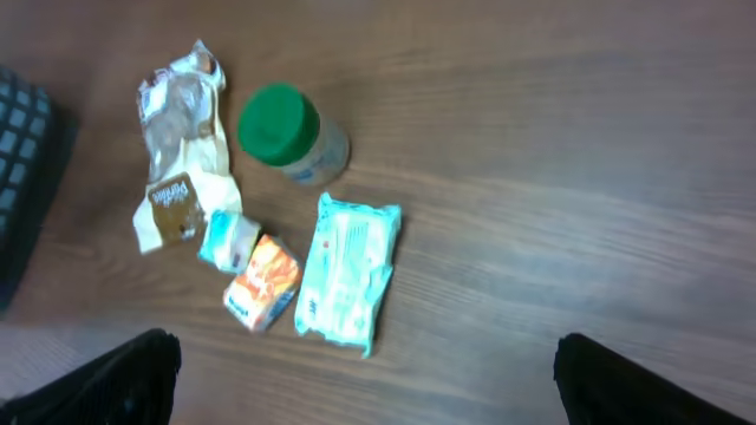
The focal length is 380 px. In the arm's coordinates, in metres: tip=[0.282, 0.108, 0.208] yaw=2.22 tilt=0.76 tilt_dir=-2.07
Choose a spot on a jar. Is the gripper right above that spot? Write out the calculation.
Jar: pixel (292, 139)
Spot straight below the gripper: (479, 325)
Error right in the image ≈ -0.123 m
Error up in the image ≈ 0.137 m
Image right, in the arm's axes = (cos(yaw), sin(yaw)) = (cos(2.22), sin(2.22)) = (-0.605, 0.797)
Image up, in the arm's axes = (-sin(yaw), cos(yaw)) = (-0.797, -0.605)
Move = error right × image right + error up × image up = -0.123 × (-0.605, 0.797) + 0.137 × (-0.797, -0.605) = (-0.035, -0.181) m
New position = tip + move = (0.282, 0.108) + (-0.035, -0.181) = (0.247, -0.073) m
Distance to move = √((-0.035)² + (-0.181)²) = 0.184 m
Lined up (within 0.02 m)? 0.184 ≥ 0.02, so no
